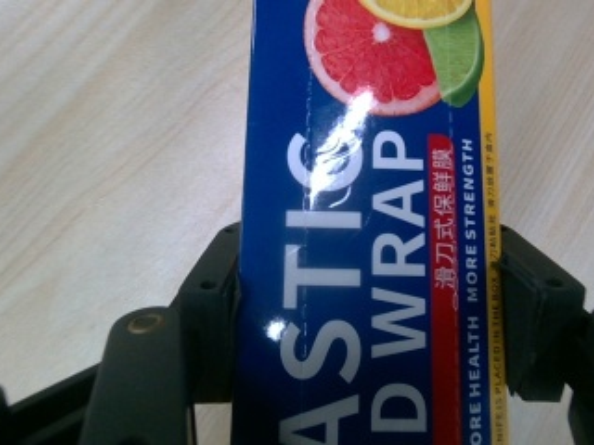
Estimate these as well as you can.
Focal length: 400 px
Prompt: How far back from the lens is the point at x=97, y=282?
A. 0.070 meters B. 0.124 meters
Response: B.

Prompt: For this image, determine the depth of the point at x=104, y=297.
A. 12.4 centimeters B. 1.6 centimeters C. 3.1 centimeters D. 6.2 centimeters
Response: A.

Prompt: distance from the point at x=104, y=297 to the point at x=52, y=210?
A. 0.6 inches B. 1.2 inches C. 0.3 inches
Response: B.

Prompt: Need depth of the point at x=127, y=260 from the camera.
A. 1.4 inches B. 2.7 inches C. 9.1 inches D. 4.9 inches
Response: D.

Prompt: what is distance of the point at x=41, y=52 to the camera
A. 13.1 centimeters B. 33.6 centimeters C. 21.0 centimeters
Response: A.

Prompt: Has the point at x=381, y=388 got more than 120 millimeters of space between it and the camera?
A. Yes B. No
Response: B.

